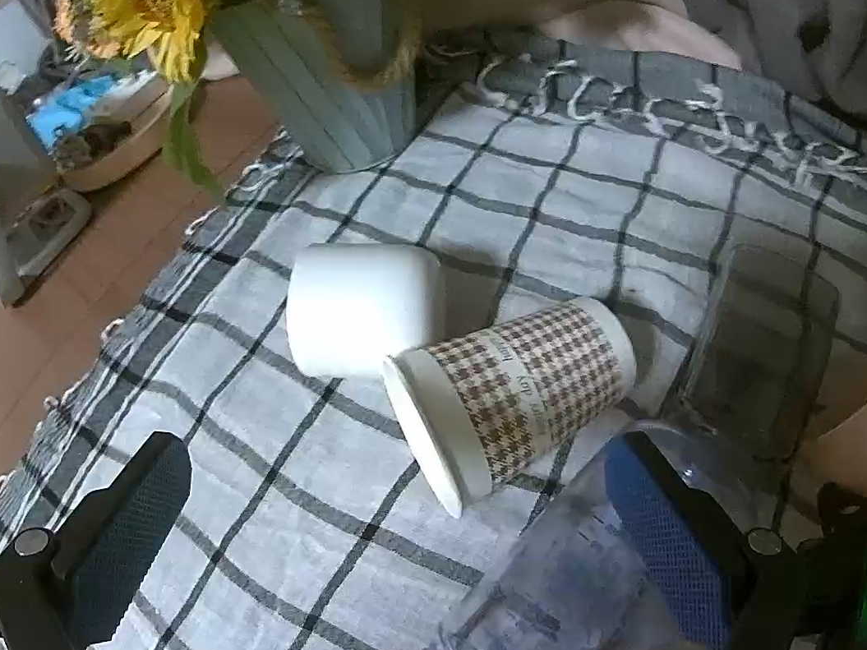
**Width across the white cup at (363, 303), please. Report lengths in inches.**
2.8 in

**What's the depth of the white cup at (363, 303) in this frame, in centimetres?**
22.1 cm

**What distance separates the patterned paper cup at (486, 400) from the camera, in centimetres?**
17.3 cm

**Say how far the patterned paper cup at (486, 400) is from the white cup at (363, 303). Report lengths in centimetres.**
7.4 cm

